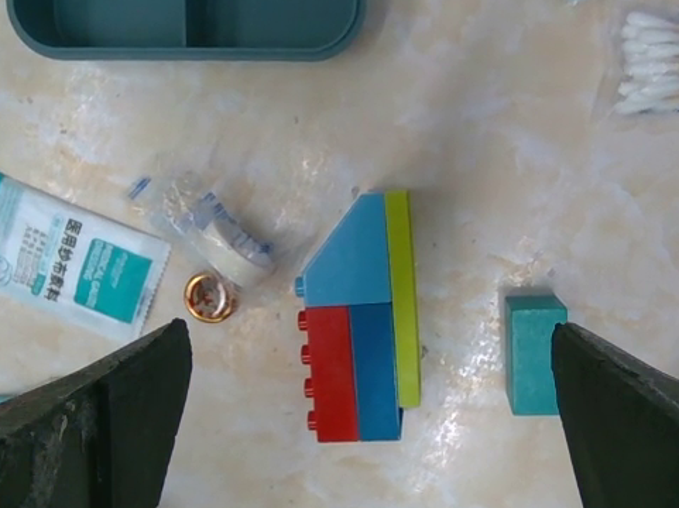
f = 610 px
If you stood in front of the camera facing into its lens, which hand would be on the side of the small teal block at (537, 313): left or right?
Left.

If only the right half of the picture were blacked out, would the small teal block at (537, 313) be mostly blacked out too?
Yes.

